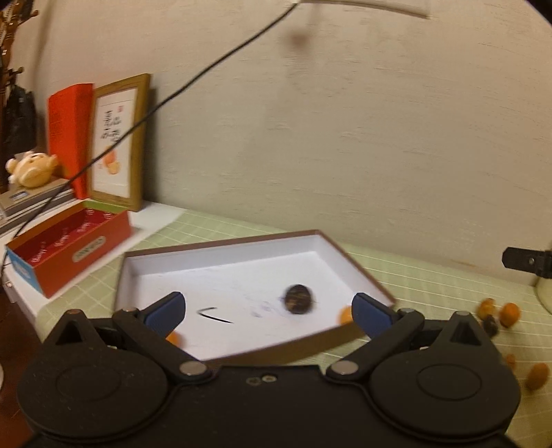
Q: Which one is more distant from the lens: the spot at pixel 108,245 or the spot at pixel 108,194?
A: The spot at pixel 108,194.
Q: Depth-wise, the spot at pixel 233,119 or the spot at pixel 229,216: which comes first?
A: The spot at pixel 233,119.
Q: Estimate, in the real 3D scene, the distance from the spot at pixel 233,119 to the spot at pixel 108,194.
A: 0.412 meters.
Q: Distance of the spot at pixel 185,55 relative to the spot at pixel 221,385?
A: 0.647 meters.
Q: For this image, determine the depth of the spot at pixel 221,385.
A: 0.055 meters.
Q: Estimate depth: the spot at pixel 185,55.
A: 0.470 meters.
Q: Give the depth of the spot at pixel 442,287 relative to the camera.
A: 0.385 meters.
